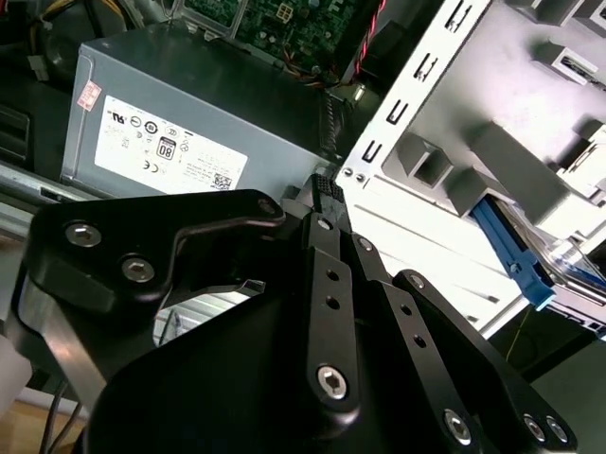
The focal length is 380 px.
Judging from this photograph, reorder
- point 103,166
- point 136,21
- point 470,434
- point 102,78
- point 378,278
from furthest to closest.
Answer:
point 136,21 > point 103,166 > point 102,78 > point 378,278 > point 470,434

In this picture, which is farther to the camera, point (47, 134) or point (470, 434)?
point (47, 134)

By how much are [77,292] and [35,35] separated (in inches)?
13.20

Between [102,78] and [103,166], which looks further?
[103,166]

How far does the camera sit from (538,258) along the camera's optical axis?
27.0 centimetres

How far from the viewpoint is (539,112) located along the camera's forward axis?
33.5cm

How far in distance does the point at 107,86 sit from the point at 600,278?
376 mm

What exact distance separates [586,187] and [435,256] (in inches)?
6.39

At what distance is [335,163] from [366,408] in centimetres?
15.1

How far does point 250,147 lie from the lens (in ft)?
0.662

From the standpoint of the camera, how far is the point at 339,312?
0.083 meters

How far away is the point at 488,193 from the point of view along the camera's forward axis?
348 mm

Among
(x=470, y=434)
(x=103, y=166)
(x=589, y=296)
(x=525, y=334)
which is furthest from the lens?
(x=525, y=334)

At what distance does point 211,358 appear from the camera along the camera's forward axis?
0.219ft

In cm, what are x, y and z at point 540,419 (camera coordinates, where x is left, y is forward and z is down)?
(-5.3, 8.3, 4.3)

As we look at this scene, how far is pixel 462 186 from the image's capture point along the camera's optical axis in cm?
36.7

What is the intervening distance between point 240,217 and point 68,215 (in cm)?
4.1

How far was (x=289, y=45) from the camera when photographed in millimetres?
299

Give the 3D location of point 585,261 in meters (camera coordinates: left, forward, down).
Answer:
(-0.244, 0.318, 0.031)

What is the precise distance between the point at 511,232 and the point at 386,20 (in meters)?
0.215

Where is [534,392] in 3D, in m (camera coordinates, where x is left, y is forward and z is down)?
(-0.057, 0.091, 0.041)

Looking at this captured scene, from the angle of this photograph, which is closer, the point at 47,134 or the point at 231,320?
the point at 231,320

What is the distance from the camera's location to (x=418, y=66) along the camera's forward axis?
16.2 centimetres
